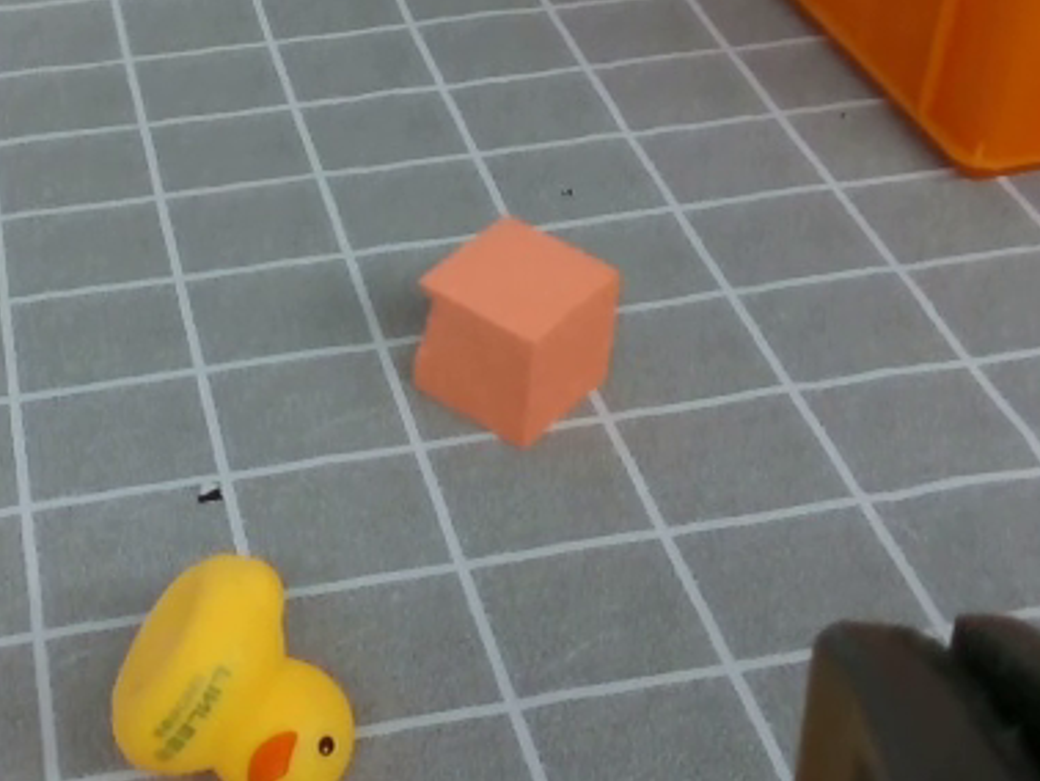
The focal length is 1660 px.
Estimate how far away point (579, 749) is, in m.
0.352
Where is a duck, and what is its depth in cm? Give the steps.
Position in the image: (213, 694)
Endpoints: (134, 642), (351, 713)
Size in the image = sqrt((351 - 134)**2 + (713 - 642)**2) = 228 px
Physical size ~ 4.7 cm
Depth = focal length * physical size / size in the image = 1660 * 4.7 / 228 = 34.2 cm
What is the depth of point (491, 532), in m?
0.400
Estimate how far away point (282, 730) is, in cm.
32.5
